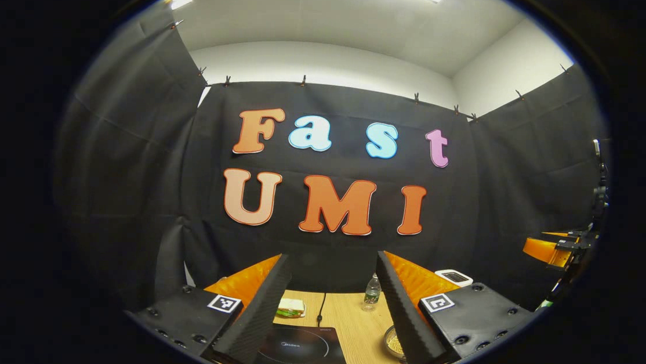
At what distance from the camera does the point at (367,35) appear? The point at (367,35) sits about 1.513 metres away.
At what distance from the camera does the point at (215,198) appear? The point at (215,198) sits about 0.886 metres away.
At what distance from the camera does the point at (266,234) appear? The point at (266,234) sits about 0.867 metres away.
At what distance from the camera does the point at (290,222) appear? The point at (290,222) sits about 0.868 metres away.
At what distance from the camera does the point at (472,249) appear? The point at (472,249) sits about 0.657 metres away.
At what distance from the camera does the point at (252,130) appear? The point at (252,130) sits about 0.933 metres away.
